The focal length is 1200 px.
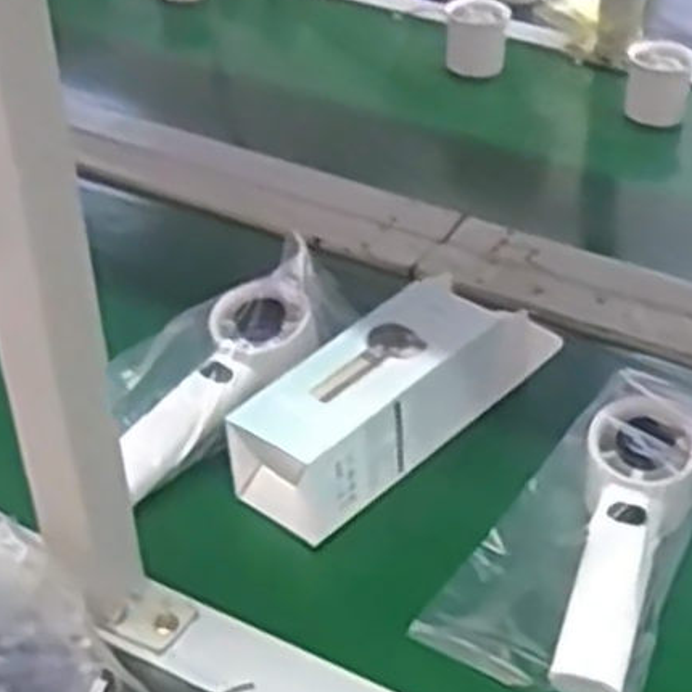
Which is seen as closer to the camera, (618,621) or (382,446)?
(618,621)

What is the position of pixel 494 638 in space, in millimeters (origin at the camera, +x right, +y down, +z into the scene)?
(71, 140, 569)

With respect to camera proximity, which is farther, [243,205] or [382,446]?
[243,205]

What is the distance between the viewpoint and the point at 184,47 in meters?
1.445

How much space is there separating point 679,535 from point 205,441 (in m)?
0.259

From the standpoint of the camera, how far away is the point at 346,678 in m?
0.572

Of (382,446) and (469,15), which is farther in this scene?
(469,15)

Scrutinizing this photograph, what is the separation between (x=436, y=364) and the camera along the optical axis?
2.190 feet

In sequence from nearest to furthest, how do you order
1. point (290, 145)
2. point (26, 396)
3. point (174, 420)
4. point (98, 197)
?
point (26, 396) → point (174, 420) → point (98, 197) → point (290, 145)

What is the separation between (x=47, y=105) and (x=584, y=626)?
33.0 cm

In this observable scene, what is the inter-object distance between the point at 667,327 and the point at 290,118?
2.800 feet

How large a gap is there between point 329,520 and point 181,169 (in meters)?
0.367

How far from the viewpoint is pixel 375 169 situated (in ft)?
5.268

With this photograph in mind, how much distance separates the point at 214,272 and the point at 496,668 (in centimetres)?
43.2

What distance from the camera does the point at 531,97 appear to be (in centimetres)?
115.1

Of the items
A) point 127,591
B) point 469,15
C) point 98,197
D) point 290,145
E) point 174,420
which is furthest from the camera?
point 290,145

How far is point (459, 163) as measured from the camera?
161.8cm

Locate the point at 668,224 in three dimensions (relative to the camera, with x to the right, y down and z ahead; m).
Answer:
(0.339, -0.128, 1.233)

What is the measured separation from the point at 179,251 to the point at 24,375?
0.404 metres

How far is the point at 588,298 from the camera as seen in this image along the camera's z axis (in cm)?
80.5

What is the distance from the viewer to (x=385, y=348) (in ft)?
2.210

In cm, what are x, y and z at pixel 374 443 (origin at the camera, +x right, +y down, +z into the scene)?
(1.6, 5.2, 64.4)

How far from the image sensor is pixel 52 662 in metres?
0.498
